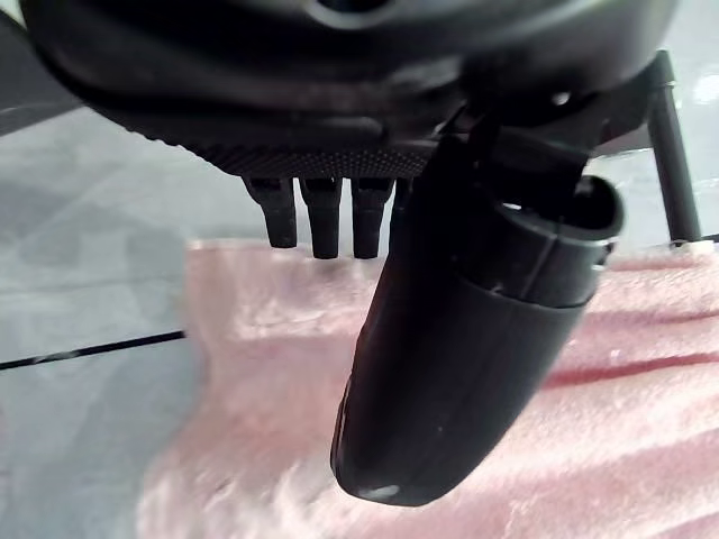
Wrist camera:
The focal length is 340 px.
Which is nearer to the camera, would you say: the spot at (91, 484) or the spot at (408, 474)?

the spot at (408, 474)

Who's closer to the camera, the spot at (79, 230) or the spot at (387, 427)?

the spot at (387, 427)

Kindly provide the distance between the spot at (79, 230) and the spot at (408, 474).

approximately 307 millimetres

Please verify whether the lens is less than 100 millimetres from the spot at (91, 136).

no

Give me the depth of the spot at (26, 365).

approximately 267 millimetres

